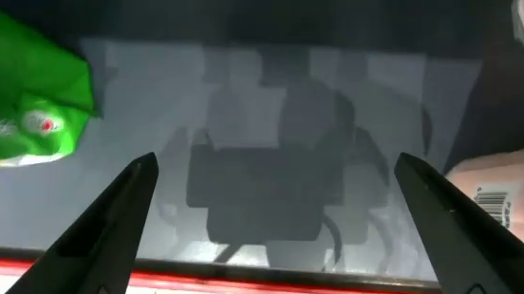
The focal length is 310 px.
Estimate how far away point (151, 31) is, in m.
0.190
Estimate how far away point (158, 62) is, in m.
0.189
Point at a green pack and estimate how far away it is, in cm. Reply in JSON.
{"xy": [9, 113], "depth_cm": 14.0}
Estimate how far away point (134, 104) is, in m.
0.188
